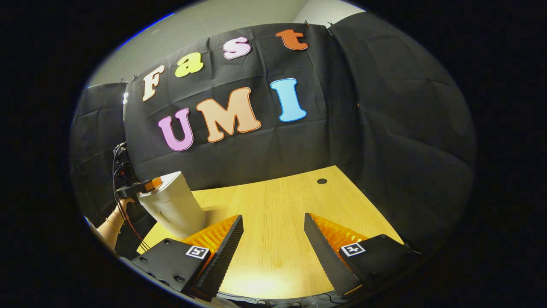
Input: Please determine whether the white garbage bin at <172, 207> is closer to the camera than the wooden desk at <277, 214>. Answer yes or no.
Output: Yes.
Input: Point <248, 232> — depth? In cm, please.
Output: 50.5
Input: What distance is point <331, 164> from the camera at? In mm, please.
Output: 896
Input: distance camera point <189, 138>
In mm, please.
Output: 826
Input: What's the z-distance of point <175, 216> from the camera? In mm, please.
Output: 408
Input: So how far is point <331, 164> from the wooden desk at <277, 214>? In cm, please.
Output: 55.7
